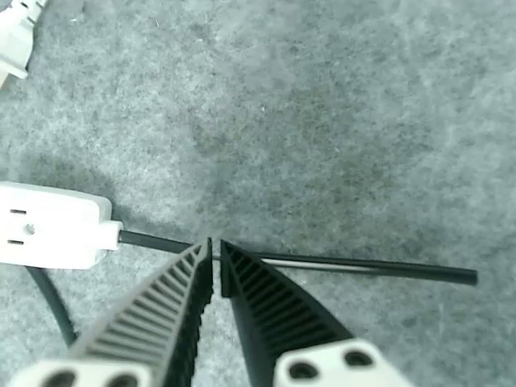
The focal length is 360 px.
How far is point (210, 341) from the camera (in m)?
0.151
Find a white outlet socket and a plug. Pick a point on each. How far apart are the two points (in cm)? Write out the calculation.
White outlet socket: pixel (48, 235), depth ≈ 14.1 cm
Plug: pixel (16, 41), depth ≈ 14.8 cm
Gap in the image plane ≈ 8.0 cm
Depth gap = 14.8 − 14.1 = 0.7 cm
Distance = √(gap in the image plane² + depth gap²) = √(8.0² + 0.7²) = 8.0 cm
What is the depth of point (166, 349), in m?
0.079
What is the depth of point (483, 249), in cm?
12.8
